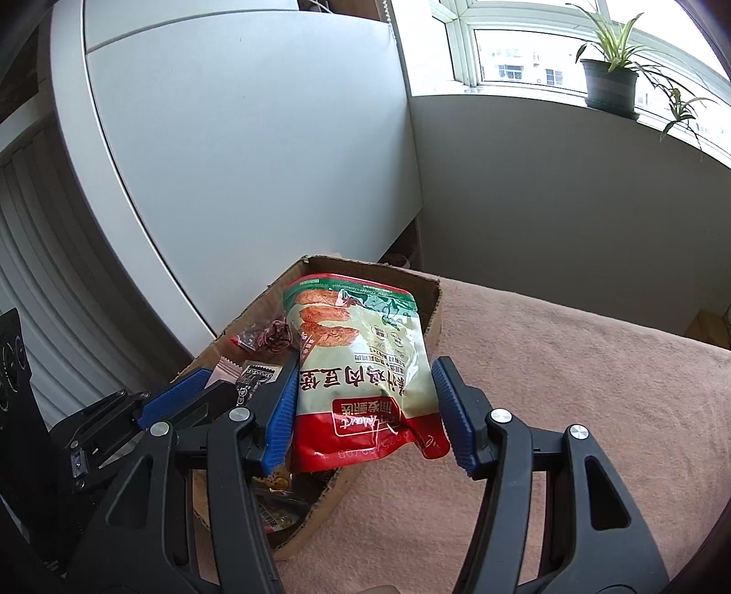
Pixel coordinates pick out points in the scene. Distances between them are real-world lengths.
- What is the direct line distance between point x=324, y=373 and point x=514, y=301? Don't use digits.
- twenty-five centimetres
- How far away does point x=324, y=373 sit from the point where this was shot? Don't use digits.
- ten centimetres
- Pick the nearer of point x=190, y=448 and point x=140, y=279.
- point x=190, y=448
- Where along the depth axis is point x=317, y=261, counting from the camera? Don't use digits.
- thirty-one centimetres
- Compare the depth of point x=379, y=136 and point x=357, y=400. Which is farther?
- point x=379, y=136
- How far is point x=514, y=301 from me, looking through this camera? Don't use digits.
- twenty-eight centimetres
